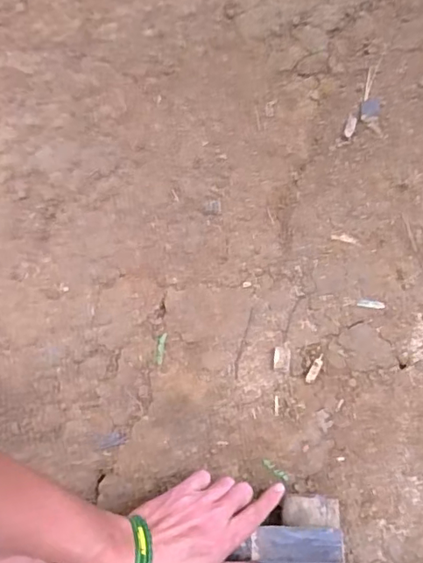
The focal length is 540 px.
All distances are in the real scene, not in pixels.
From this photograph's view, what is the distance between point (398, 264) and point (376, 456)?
22.7 cm

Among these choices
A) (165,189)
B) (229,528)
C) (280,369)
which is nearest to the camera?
(229,528)

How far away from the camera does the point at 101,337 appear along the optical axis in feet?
2.053

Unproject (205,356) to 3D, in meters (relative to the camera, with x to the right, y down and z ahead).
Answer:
(-0.006, 0.089, 0.617)

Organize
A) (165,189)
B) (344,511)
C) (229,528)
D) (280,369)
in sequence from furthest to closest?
(165,189) > (280,369) > (344,511) > (229,528)

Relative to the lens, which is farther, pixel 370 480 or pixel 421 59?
pixel 421 59

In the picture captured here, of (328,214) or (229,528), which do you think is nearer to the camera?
(229,528)

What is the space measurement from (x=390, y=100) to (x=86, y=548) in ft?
2.051

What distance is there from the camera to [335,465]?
22.40 inches

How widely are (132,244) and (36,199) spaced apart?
132mm

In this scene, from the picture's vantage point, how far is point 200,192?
692mm

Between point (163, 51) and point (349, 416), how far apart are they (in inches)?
20.97

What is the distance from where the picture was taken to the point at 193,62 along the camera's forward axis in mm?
757

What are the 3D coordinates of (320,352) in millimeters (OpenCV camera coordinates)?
(127, 84, 615)

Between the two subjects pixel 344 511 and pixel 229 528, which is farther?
pixel 344 511

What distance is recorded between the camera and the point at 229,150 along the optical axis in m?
0.718

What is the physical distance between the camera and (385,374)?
604mm

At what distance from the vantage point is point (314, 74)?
73.6cm

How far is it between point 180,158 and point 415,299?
1.115ft

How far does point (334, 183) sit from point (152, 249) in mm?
239

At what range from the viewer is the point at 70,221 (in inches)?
26.81

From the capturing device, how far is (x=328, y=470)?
566 millimetres

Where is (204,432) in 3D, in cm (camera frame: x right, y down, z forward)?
(-0.7, 17.1, 58.7)
